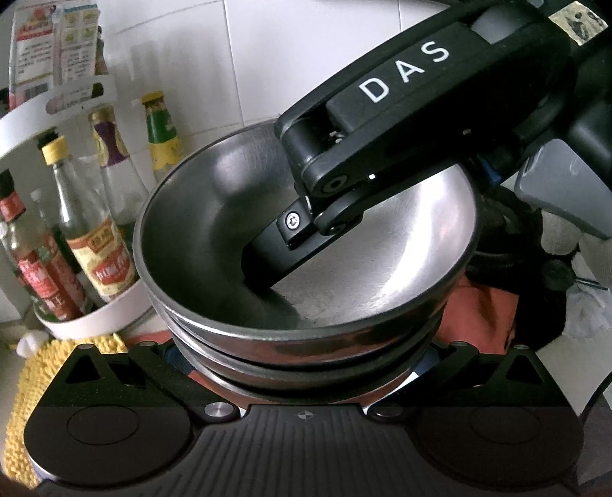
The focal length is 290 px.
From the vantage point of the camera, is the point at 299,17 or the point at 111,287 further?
the point at 299,17

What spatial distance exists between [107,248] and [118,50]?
14.85 inches

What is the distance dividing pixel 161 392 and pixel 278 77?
1.649 feet

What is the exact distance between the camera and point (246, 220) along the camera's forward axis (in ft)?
0.47

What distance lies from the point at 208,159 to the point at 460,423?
14.1cm

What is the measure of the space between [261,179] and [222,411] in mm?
110

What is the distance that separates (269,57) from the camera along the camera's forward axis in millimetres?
398

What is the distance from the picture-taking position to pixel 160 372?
7.5cm

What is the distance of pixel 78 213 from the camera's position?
23.4cm

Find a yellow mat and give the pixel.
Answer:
[34,382]

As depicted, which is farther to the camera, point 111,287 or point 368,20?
point 368,20

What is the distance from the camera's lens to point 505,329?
237mm

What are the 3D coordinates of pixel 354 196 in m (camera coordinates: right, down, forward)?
(0.015, -0.018, 0.082)

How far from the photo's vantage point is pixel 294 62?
41.1 cm

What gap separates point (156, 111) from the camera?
0.36m

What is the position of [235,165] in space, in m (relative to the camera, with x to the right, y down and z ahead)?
(-0.034, -0.046, 0.134)

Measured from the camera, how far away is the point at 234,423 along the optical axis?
0.05 m

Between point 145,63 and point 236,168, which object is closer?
point 236,168
